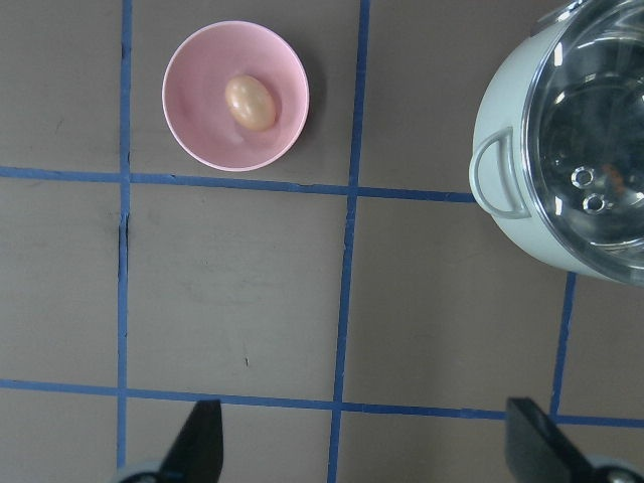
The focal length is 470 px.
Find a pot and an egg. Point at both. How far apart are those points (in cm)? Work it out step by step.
Pot: at (513, 132), depth ≈ 35.8 cm
Egg: at (250, 101), depth ≈ 46.1 cm
Gap in the image plane ≈ 22.6 cm
Depth gap = 46.1 − 35.8 = 10.3 cm
Total distance = √(gap in the image plane² + depth gap²) = √(22.6² + 10.3²) = 24.8 cm
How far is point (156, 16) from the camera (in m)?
0.473
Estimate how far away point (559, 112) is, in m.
0.429
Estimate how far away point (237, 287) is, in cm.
50.4
